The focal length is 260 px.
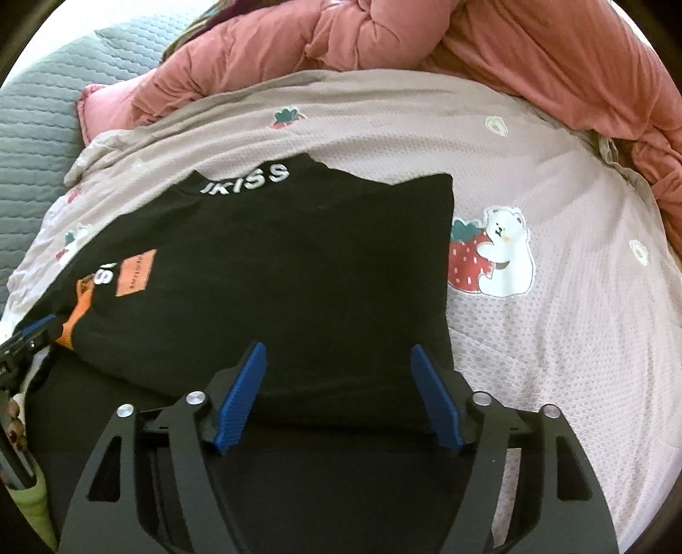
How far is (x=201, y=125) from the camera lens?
1.193 feet

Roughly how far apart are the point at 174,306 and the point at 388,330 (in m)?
0.144

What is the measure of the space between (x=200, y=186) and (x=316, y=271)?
0.181m

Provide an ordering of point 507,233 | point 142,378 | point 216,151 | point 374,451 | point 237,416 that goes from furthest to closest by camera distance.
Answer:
1. point 216,151
2. point 507,233
3. point 142,378
4. point 374,451
5. point 237,416

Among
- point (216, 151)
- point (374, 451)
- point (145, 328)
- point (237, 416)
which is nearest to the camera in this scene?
point (237, 416)

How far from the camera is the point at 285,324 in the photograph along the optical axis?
0.146 m

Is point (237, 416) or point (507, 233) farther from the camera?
point (507, 233)

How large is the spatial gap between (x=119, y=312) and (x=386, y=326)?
0.209 meters

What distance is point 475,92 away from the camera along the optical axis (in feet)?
0.909

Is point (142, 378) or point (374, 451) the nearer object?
point (374, 451)

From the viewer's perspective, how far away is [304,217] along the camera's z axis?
0.626ft

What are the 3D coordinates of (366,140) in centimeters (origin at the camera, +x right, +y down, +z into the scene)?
(2.8, -14.1, 23.8)

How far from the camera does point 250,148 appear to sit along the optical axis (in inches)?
10.35

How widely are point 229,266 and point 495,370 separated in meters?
0.184

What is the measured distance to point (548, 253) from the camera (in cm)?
15.5

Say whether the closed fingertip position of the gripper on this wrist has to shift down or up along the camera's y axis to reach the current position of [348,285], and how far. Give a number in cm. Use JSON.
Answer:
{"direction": "up", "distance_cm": 3.3}

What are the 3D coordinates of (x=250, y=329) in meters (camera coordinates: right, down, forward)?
(-0.052, 0.029, 0.146)

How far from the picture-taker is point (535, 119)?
253 millimetres

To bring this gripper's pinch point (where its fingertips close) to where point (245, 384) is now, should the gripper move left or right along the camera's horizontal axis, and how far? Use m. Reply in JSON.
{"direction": "left", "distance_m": 0.036}

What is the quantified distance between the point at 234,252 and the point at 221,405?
0.133 meters

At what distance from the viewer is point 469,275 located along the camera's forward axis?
0.521 feet

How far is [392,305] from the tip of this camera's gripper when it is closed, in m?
0.039

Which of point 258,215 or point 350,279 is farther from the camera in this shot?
point 258,215

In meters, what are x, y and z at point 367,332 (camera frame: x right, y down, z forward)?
(0.015, 0.028, 0.138)

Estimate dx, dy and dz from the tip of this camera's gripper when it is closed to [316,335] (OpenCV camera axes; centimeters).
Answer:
(-1.4, -0.6, 1.2)

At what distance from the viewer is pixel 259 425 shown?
0.115 metres

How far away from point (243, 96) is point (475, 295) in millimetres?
466
